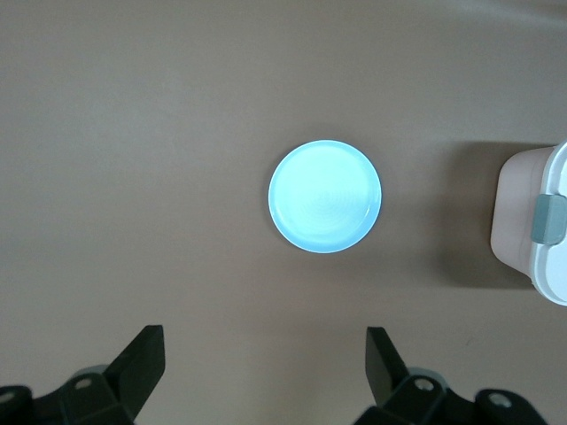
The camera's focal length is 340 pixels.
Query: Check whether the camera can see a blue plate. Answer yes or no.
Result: yes
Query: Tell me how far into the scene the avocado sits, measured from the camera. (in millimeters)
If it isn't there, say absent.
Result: absent
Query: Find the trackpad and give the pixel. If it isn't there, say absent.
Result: absent
